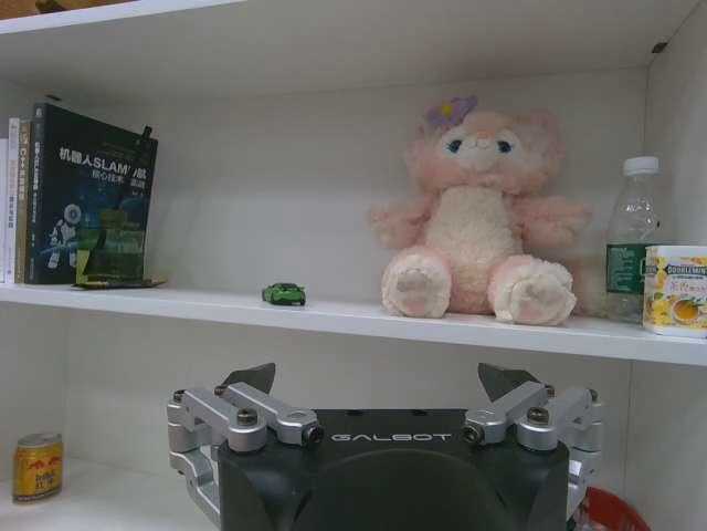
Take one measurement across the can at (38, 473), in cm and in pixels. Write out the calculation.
True size ≈ 9.6 cm
Opposite edges: (38, 434), (38, 499)
Size in the image = 499 − 434 = 65 px
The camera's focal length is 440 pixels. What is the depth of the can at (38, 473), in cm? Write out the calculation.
Distance from the camera = focal length × true size / size in the image = 440 × 9.6 / 65 = 65.0 cm
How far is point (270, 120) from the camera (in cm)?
70.0
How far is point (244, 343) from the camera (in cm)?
71.5
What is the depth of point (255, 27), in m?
0.50
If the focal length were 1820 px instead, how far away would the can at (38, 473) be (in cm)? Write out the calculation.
Distance from the camera = focal length × true size / size in the image = 1820 × 9.6 / 65 = 268.8 cm
